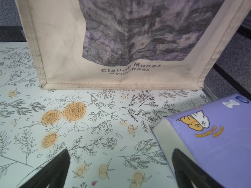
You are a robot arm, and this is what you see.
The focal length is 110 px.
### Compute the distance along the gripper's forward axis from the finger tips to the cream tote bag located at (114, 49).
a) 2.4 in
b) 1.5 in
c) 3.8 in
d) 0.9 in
c)

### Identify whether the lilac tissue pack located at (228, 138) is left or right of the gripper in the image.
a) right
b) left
a)

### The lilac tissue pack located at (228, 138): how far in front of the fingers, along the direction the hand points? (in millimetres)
18 mm.

